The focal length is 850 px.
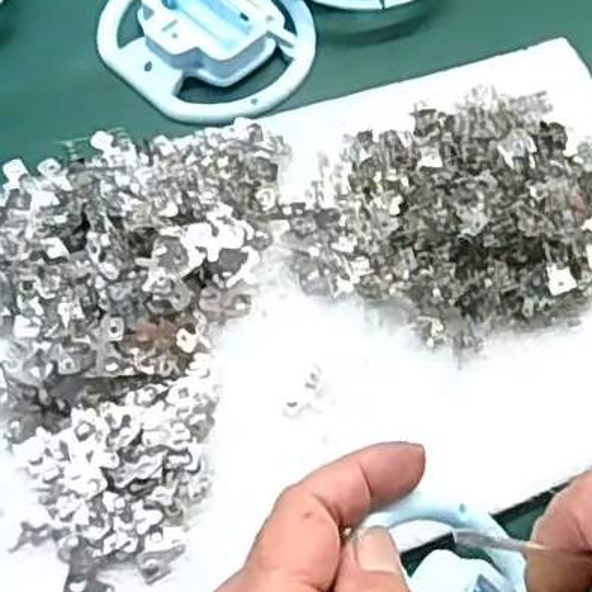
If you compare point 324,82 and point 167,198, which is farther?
point 324,82

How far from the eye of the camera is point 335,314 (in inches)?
13.47

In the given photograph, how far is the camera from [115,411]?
31.3 cm

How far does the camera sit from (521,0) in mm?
434

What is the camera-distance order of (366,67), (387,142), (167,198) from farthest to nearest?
(366,67), (387,142), (167,198)

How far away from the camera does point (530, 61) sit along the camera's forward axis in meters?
0.405

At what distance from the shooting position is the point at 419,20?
1.393 ft

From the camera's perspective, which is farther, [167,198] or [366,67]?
[366,67]

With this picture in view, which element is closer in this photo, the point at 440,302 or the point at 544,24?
the point at 440,302

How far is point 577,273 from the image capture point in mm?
346

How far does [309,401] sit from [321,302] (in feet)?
0.134

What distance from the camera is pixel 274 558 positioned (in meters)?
0.232

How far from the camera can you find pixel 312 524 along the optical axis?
0.241 m

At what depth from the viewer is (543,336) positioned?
0.342 m

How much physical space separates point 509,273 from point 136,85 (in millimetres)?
191

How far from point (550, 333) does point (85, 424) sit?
0.181 m

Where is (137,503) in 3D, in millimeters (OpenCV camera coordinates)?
(-54, 69, 301)

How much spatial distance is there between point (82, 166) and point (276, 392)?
0.406ft

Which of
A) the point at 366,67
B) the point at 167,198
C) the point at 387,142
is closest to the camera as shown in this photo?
the point at 167,198

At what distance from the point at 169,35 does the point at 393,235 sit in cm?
14.5

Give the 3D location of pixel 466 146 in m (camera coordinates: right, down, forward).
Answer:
(0.075, -0.066, 0.367)

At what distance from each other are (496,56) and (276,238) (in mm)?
151

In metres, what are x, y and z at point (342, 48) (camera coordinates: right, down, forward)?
(0.023, -0.124, 0.413)
